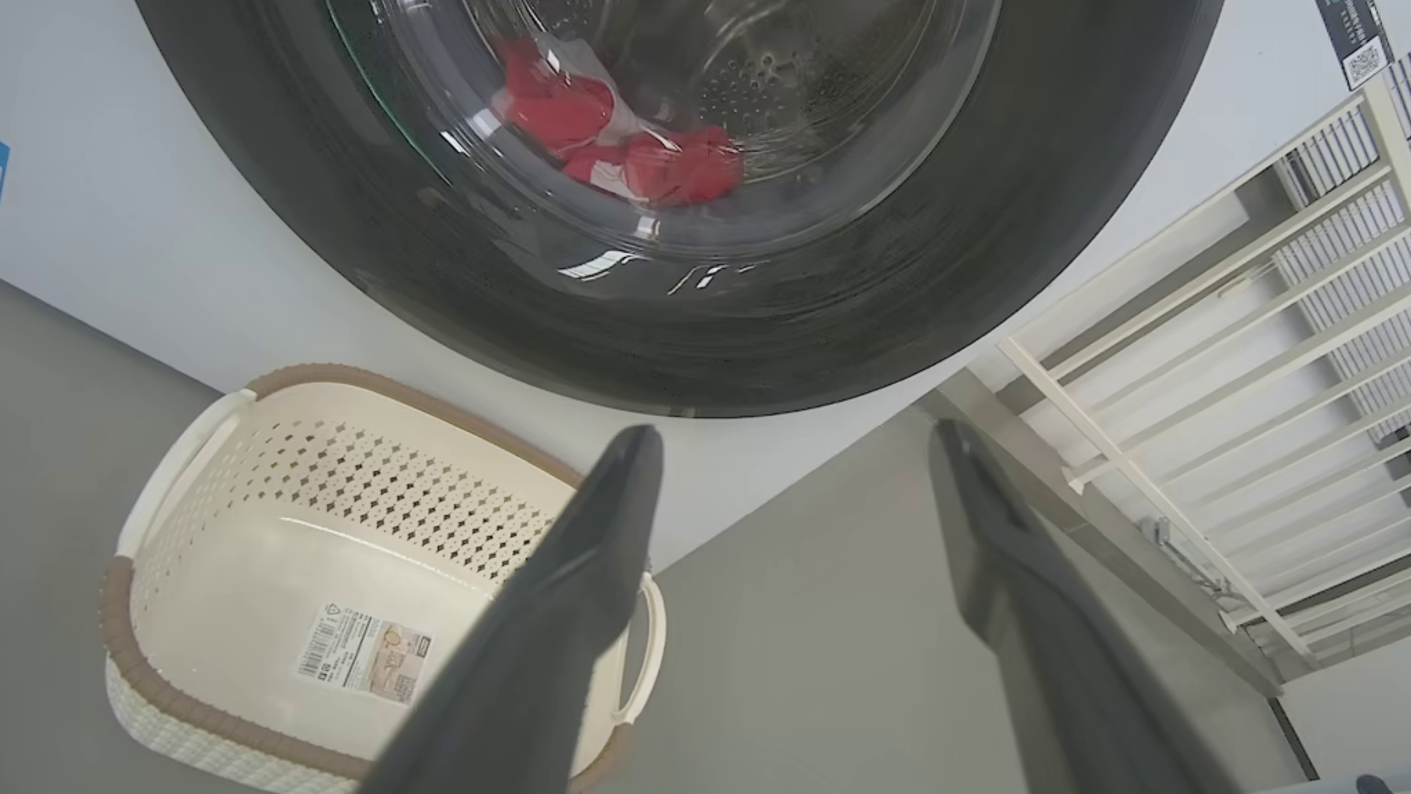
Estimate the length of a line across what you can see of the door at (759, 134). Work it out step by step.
Real span ≈ 47.4 cm
Opposite edges: (213, 134), (1167, 134)
Span in the image = 1167 - 213 = 954 px
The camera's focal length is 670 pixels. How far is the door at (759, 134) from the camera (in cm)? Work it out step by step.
Distance = focal length · real span / span in the image = 670 · 47.4 / 954 = 33.3 cm
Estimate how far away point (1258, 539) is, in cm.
205.5
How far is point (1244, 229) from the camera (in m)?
1.475
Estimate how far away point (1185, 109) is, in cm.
37.2
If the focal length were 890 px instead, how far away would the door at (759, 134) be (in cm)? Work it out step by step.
Distance = focal length · real span / span in the image = 890 · 47.4 / 954 = 44.2 cm
